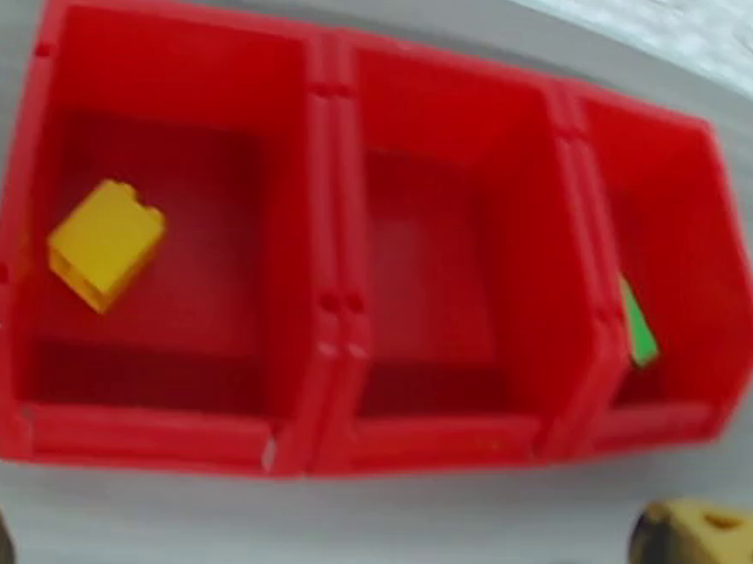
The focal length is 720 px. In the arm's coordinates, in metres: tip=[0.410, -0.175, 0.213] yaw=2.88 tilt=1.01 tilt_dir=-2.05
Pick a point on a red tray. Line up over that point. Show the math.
Red tray: at (329, 225)
Going straight down, the gripper lands at: (144, 553)
Gap right in the image: about 0.049 m
Gap up in the image: about 0.118 m
Image right, in the arm's axes = (cos(yaw), sin(yaw)) = (cos(2.88), sin(2.88)) = (-0.966, 0.259)
Image up, in the arm's axes = (-sin(yaw), cos(yaw)) = (-0.259, -0.966)
Move = gap right * image right + gap up * image up = 0.049 * (-0.966, 0.259) + 0.118 * (-0.259, -0.966) = (-0.078, -0.101) m
Target = tip + move = (0.410, -0.175) + (-0.078, -0.101) = (0.332, -0.276) m
Length of the move = sqrt((-0.078)^2 + (-0.101)^2) = 0.128 m
Lined up before the move (within 0.02 m)? 0.128 >= 0.02, so no
